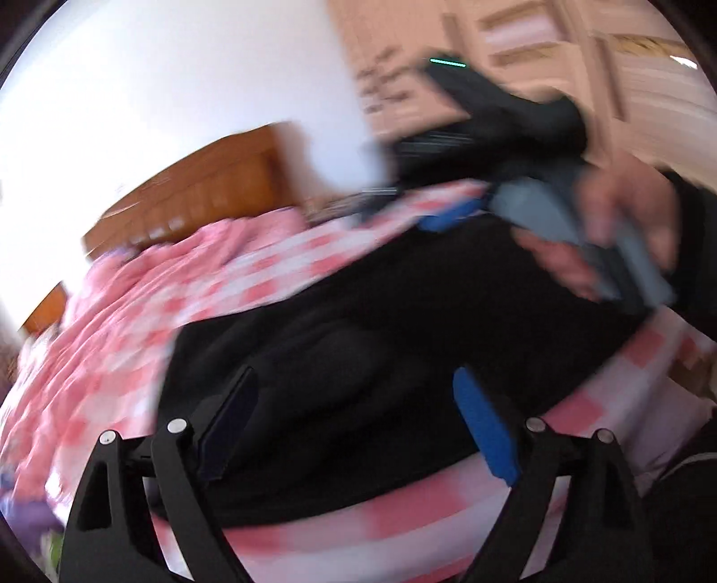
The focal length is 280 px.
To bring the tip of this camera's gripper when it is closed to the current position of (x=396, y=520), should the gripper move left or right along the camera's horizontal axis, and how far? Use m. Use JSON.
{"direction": "right", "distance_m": 0.021}

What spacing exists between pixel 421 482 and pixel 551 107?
207mm

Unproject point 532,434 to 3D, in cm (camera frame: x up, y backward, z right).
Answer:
(-4.0, -6.2, 5.1)

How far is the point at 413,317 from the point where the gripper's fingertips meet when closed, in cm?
12.1

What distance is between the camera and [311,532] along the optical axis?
0.375ft

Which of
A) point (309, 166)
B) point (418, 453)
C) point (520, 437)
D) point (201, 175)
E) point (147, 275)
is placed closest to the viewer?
point (520, 437)

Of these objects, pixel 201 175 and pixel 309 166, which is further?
pixel 309 166

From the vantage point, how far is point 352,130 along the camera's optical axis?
1.60 meters

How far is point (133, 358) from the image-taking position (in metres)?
0.34

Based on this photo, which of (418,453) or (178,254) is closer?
(418,453)

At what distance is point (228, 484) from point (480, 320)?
0.23 m

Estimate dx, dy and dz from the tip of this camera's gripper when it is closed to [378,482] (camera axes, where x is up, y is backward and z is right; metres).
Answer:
(-0.070, 0.000, 0.012)

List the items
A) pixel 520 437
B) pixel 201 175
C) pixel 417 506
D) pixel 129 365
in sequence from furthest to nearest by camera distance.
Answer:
pixel 201 175
pixel 129 365
pixel 417 506
pixel 520 437

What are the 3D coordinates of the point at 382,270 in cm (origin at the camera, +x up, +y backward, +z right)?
(2.8, -30.9, 2.9)

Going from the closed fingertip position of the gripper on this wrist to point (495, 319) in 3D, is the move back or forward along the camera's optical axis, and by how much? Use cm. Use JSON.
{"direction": "forward", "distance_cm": 7.8}

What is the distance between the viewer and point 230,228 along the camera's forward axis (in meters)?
1.22

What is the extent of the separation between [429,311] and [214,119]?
6.192ft

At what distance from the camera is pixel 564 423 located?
0.12 meters

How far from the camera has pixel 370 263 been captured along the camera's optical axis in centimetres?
31.4

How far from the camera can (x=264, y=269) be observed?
0.46 meters

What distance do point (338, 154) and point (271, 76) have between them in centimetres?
73.4

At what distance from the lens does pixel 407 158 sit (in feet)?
0.38

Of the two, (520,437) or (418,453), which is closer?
(520,437)

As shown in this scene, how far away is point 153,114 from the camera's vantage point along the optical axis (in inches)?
46.94

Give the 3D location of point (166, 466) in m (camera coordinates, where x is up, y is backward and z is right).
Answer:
(-0.043, -0.047, -0.048)

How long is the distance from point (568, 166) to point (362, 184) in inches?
72.14

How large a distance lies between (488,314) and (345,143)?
1.76 m
